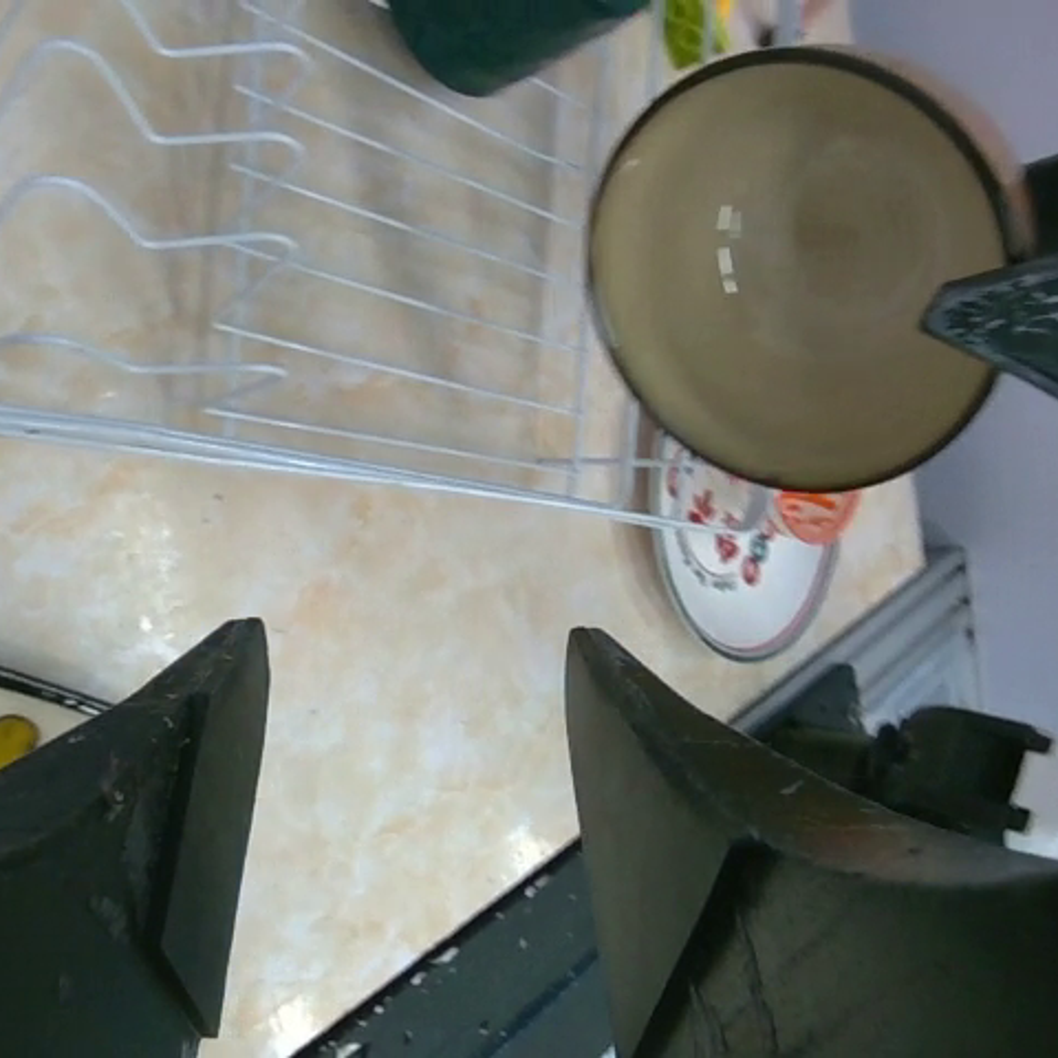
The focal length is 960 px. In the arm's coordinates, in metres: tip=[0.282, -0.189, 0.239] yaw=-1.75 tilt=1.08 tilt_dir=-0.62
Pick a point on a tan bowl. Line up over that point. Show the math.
Tan bowl: pixel (812, 192)
Spot straight below the gripper: (5, 611)
Offset right in the image: about 0.160 m
Offset up in the image: about 0.122 m
Image right, in the arm's axes = (cos(yaw), sin(yaw)) = (cos(-1.75), sin(-1.75)) = (-0.178, -0.984)
Image up, in the arm's axes = (-sin(yaw), cos(yaw)) = (0.984, -0.178)
Move = offset right * image right + offset up * image up = 0.160 * (-0.178, -0.984) + 0.122 * (0.984, -0.178) = (0.092, -0.179) m
Goal = tip + move = (0.282, -0.189) + (0.092, -0.179) = (0.374, -0.368) m
Length of the move = sqrt(0.092^2 + (-0.179)^2) = 0.201 m
Lined up already (within 0.02 m)? 0.201 >= 0.02, so no
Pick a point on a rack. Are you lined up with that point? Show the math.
Rack: pixel (131, 225)
Spot straight below the gripper: (5, 611)
Offset right in the image: about 0.038 m
Offset up in the image: about 0.141 m
Image right, in the arm's axes = (cos(yaw), sin(yaw)) = (cos(-1.75), sin(-1.75)) = (-0.178, -0.984)
Image up, in the arm's axes = (-sin(yaw), cos(yaw)) = (0.984, -0.178)
Move = offset right * image right + offset up * image up = 0.038 * (-0.178, -0.984) + 0.141 * (0.984, -0.178) = (0.132, -0.062) m
Goal = tip + move = (0.282, -0.189) + (0.132, -0.062) = (0.414, -0.251) m
Length of the move = sqrt(0.132^2 + (-0.062)^2) = 0.146 m
Lined up (within 0.02 m)? 0.146 >= 0.02, so no
